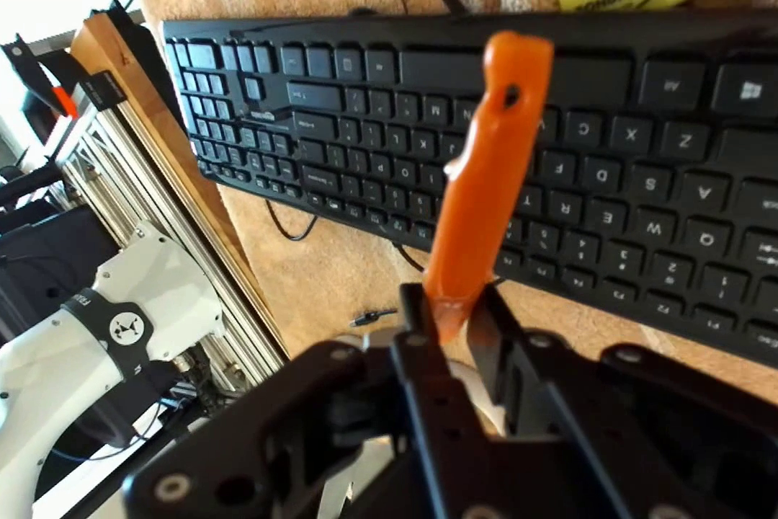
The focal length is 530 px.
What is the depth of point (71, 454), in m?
0.961
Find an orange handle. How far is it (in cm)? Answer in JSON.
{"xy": [486, 171], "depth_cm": 12.7}
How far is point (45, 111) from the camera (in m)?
0.719
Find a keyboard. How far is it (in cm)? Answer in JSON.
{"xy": [659, 225], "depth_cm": 21.5}
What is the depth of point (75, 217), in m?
0.803
